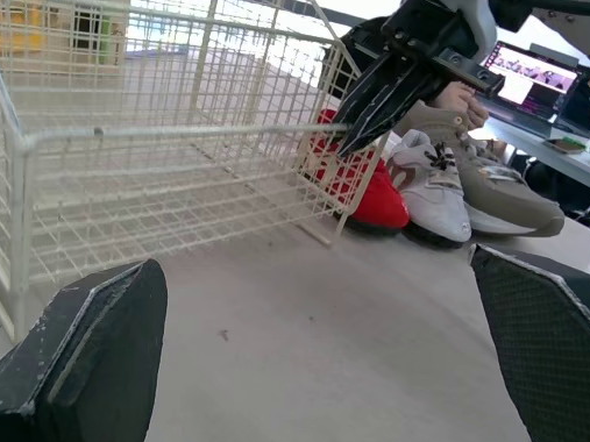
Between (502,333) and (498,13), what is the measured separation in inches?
11.01

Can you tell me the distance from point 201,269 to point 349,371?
0.123 metres

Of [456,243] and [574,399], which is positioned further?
[456,243]

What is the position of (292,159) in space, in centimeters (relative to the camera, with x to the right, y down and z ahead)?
(-0.3, -5.6, 42.7)

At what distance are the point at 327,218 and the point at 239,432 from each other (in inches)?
10.51

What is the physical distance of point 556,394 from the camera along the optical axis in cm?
7.3

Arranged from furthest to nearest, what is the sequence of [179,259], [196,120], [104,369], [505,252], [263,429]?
[196,120]
[179,259]
[263,429]
[505,252]
[104,369]

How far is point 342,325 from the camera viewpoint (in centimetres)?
31.8

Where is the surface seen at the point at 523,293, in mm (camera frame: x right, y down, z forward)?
(41, 13, 83)

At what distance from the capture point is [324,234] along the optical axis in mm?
426

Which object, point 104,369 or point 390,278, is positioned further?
point 390,278

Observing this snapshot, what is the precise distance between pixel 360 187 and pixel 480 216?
6.64 inches

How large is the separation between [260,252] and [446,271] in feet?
0.614

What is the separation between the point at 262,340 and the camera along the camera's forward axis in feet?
0.922

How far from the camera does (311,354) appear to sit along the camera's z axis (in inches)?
11.12

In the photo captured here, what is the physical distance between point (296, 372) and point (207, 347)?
54 mm

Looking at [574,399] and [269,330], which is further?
[269,330]

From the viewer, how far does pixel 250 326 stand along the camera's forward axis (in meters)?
0.288

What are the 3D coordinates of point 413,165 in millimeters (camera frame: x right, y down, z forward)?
(120, -56, 475)

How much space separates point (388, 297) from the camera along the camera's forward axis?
1.198 feet

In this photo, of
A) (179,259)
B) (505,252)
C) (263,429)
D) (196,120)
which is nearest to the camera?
(505,252)

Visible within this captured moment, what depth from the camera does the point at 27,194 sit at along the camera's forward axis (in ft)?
0.603

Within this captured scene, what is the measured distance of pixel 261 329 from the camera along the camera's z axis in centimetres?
28.9
